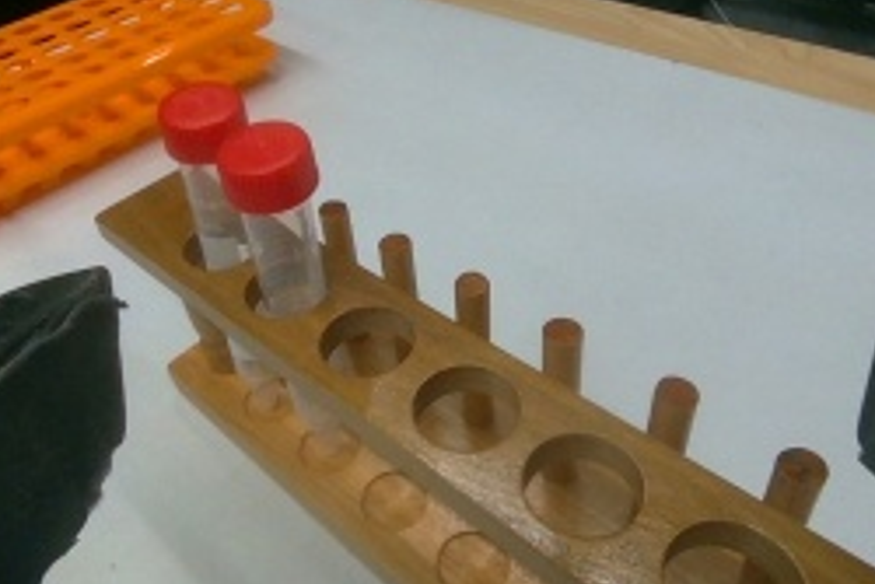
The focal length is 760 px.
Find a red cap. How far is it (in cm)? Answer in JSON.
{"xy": [267, 159], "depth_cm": 15.8}
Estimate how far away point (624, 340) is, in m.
0.281
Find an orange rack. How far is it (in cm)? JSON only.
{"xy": [8, 110], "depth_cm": 38.2}
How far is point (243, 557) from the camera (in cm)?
23.3
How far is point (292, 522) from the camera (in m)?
0.240
